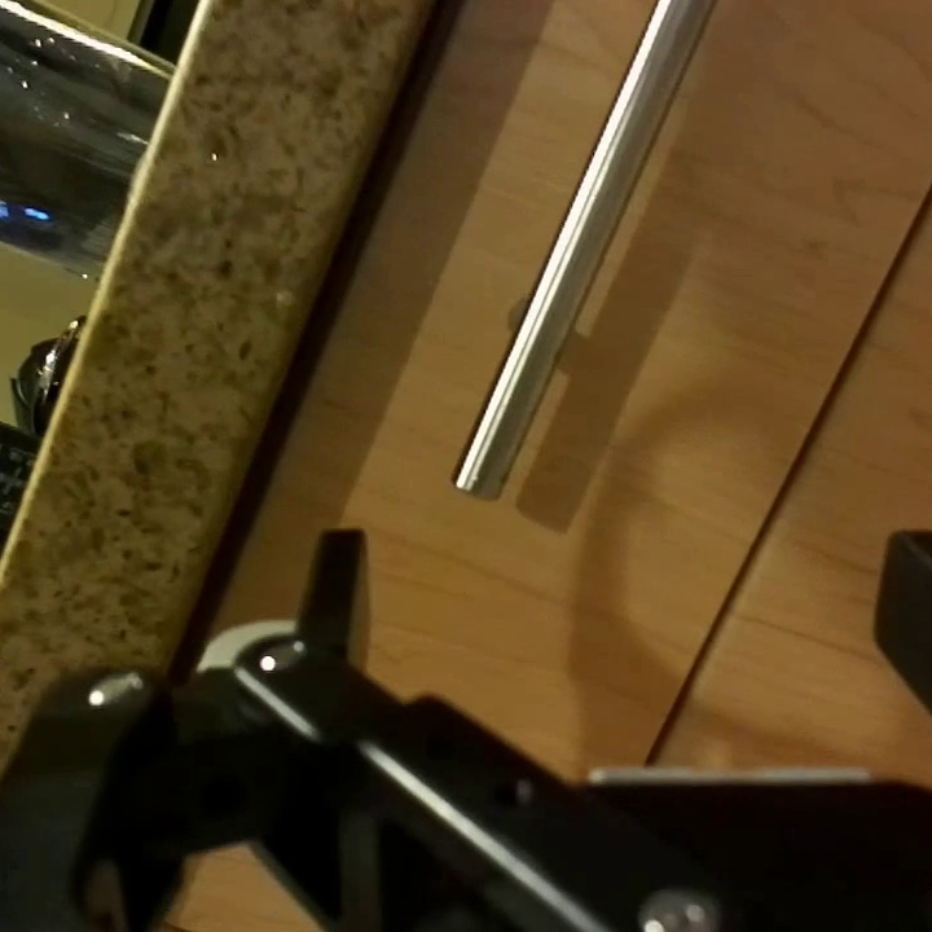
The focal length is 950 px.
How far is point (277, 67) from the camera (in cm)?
18.7
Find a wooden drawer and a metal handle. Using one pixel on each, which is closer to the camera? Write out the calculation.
Wooden drawer: pixel (549, 590), depth ≈ 25.0 cm
Metal handle: pixel (543, 341), depth ≈ 20.4 cm
Comparison: 20.4 < 25.0
Answer: metal handle
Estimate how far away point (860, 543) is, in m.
0.255
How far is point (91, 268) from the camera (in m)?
0.632
